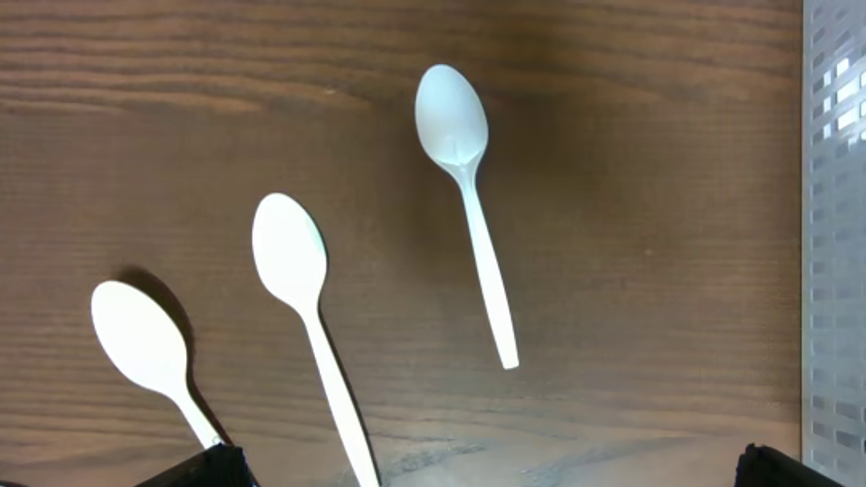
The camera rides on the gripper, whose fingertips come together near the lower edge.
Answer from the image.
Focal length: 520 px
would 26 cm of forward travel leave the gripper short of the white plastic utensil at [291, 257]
No
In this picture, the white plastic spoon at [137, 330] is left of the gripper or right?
left
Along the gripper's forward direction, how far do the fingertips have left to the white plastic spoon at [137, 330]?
About 6.4 in, forward only.
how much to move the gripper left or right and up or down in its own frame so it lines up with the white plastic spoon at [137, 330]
The in-plane displacement from the gripper axis to the white plastic spoon at [137, 330] amounts to 7.1 in to the left and 2.6 in down.
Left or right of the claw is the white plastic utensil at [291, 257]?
Left for the white plastic utensil at [291, 257].
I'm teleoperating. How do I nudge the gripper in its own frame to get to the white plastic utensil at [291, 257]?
It's 4.1 in to the left, 1.4 in down and 7.4 in forward.
